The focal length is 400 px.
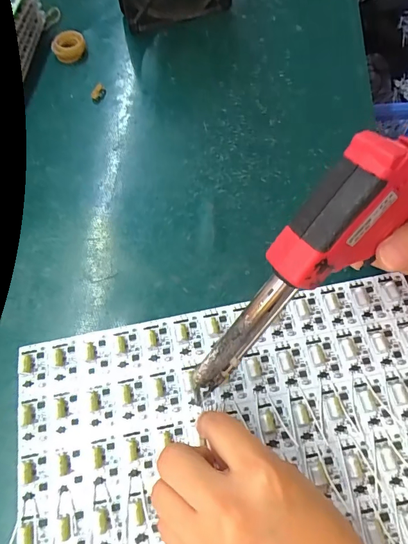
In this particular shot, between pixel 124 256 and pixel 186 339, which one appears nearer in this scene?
pixel 186 339

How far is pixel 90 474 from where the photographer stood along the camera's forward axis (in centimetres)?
25.3

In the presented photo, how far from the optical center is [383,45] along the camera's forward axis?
47.10 inches

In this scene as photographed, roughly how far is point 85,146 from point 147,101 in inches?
3.16

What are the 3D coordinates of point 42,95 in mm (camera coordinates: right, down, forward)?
(-162, -176, 397)

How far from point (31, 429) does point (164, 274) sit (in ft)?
0.465

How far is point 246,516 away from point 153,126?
33.2 centimetres

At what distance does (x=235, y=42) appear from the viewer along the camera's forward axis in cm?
43.4

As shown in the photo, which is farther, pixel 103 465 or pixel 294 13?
pixel 294 13

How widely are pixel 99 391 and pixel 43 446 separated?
4.8cm

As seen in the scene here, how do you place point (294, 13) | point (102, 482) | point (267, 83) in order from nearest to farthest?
point (102, 482) < point (267, 83) < point (294, 13)

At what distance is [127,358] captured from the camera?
0.284m

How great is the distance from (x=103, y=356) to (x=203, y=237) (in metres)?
0.121

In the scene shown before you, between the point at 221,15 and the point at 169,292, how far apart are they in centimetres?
33.5

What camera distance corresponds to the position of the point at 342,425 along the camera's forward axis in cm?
25.9

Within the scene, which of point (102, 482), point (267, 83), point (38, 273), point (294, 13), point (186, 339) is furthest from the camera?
point (294, 13)

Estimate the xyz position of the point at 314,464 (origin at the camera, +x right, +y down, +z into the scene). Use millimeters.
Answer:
(69, 121, 249)

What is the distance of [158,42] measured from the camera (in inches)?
17.13

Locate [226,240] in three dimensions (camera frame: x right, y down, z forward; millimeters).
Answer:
(19, -26, 324)

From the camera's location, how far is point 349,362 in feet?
0.903

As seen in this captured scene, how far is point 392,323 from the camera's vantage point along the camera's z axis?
287 millimetres

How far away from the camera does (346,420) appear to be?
0.851 feet

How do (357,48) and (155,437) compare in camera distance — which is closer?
(155,437)
